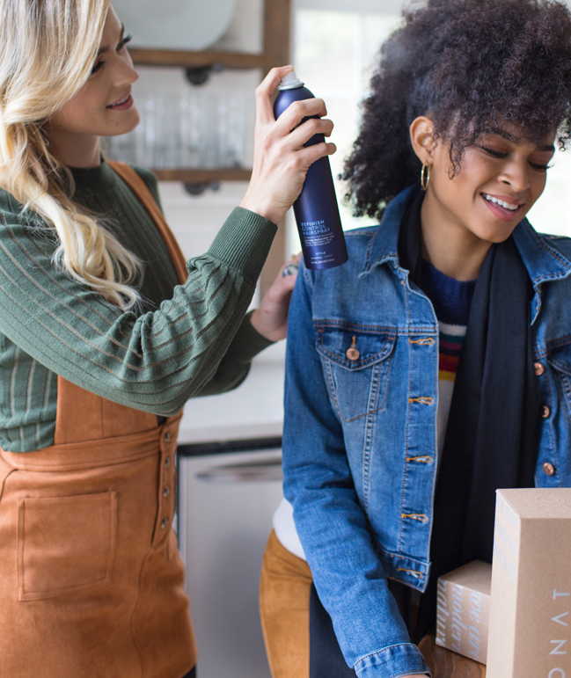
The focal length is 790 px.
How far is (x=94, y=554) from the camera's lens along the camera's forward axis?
1.19 m

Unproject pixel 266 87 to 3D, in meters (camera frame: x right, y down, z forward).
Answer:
(-0.03, -0.33, 1.03)

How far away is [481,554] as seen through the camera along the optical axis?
1189 mm

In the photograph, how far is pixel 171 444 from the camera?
130cm

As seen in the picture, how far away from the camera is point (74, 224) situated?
1.10m

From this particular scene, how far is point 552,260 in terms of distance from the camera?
47.0 inches

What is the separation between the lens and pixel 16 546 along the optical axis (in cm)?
115

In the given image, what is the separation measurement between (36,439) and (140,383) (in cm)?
23

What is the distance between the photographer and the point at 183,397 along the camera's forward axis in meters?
1.06

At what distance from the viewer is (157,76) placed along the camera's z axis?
2.36 meters

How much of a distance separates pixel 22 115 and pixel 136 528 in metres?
0.63

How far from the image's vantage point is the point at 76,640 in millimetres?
1164

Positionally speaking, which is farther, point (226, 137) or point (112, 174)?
point (226, 137)

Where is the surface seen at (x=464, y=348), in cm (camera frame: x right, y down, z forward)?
(27, 1, 118)

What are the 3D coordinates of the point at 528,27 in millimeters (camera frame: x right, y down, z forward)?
(333, -428, 1089)

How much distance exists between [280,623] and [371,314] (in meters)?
0.51

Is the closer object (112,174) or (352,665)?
(352,665)

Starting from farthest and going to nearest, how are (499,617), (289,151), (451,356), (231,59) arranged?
(231,59), (451,356), (289,151), (499,617)

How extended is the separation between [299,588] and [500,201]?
0.68 m

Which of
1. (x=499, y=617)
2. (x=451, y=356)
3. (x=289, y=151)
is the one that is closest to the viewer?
(x=499, y=617)

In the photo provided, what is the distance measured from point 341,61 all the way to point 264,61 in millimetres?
301

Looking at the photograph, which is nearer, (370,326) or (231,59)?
(370,326)

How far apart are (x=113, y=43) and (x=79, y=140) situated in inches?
6.1
